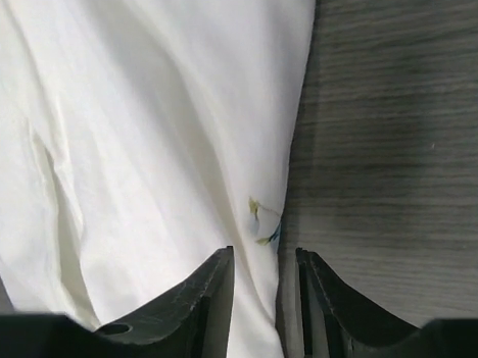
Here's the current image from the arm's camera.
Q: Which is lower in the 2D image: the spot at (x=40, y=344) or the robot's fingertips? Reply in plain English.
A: The spot at (x=40, y=344) is lower in the 2D image.
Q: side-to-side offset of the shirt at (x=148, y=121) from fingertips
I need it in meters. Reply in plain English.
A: To line the gripper up with the shirt at (x=148, y=121), it needs to move 0.043 meters to the left.
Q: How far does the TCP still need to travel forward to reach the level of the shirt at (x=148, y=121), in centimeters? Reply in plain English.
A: The gripper's remaining advance to be level with the shirt at (x=148, y=121) is 3.7 centimeters.
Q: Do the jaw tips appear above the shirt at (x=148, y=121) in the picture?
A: No.
